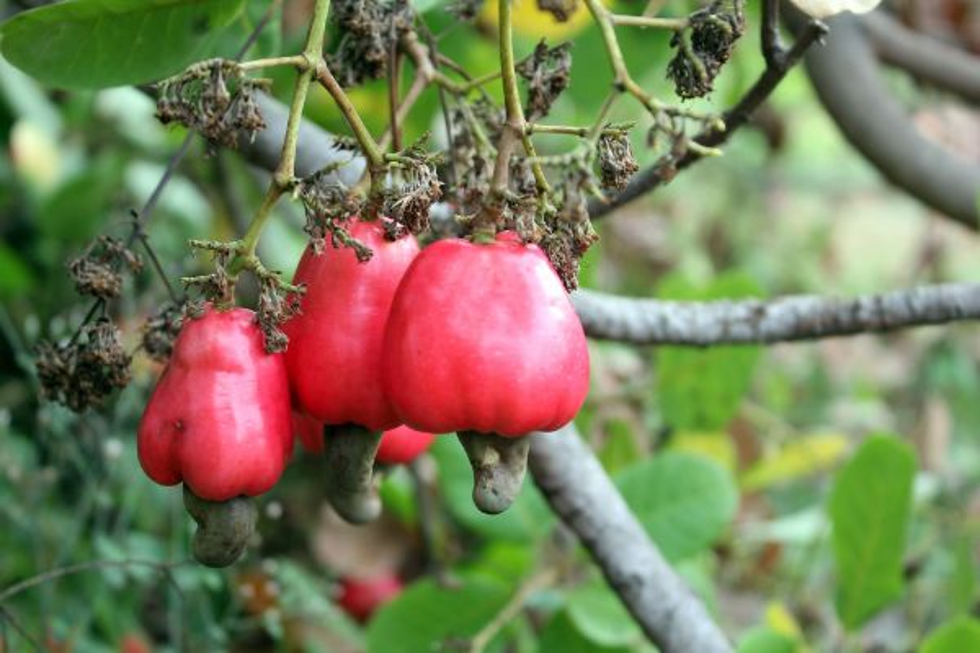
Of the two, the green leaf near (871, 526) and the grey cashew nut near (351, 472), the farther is the green leaf.
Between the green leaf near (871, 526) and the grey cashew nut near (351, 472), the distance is 41 centimetres.
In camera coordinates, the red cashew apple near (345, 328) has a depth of 68 centimetres.
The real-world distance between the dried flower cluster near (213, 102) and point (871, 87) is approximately 59 centimetres.
